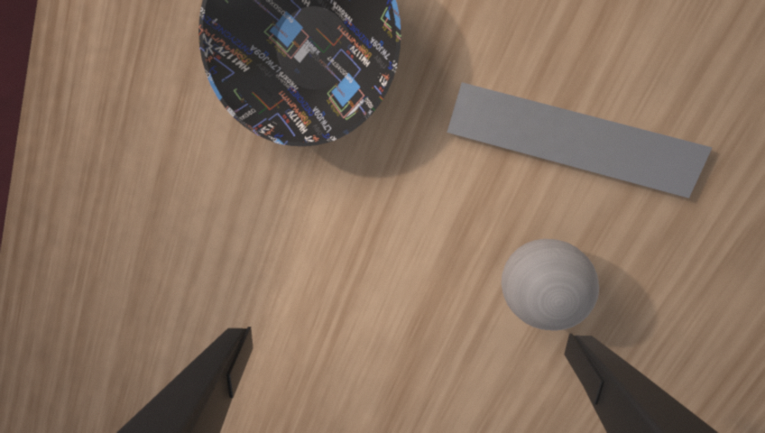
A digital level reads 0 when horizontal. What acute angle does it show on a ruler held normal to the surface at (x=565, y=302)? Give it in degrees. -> 82
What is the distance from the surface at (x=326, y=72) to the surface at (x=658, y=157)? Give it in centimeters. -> 19
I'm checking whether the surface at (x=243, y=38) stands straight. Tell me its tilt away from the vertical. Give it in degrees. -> 48
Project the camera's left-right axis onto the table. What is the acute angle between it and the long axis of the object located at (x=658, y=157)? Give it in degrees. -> 15
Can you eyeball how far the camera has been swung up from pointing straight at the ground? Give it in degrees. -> 16
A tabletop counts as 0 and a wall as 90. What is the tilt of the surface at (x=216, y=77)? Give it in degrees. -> 53
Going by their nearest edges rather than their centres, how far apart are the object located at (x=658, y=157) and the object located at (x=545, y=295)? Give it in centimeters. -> 4
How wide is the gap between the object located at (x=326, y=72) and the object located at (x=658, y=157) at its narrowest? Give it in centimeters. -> 4
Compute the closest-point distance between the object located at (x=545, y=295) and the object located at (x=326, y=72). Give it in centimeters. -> 11
